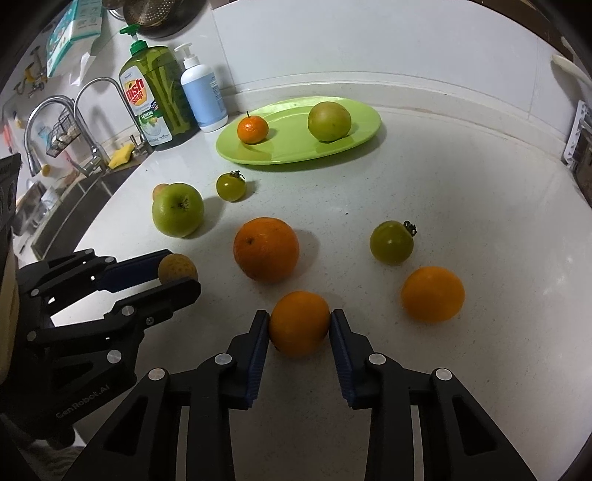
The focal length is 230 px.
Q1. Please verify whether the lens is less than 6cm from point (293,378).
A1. no

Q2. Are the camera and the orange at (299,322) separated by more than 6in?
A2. no

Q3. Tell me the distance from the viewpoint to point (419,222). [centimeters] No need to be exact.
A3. 16

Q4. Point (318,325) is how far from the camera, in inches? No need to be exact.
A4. 4

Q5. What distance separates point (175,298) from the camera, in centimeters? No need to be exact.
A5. 11

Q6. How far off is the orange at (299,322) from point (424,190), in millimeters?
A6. 167

